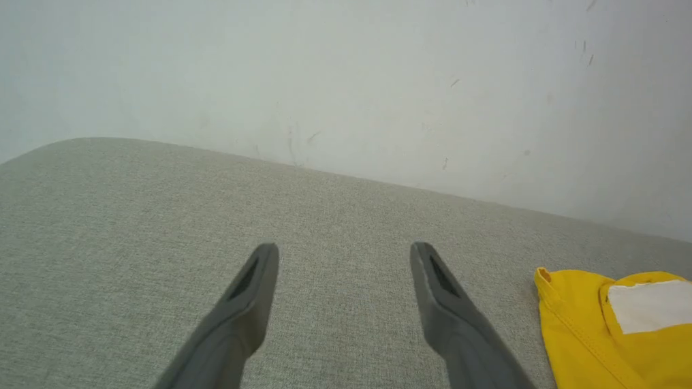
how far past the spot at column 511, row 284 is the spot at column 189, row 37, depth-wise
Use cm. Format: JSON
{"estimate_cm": 22.5}

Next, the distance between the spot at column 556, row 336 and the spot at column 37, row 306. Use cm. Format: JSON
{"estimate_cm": 33.6}

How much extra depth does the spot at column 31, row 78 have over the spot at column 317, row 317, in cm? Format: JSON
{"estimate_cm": 33.2}

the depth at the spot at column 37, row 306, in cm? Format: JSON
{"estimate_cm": 19.6}

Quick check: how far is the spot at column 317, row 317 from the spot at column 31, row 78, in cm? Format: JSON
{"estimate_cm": 66.0}

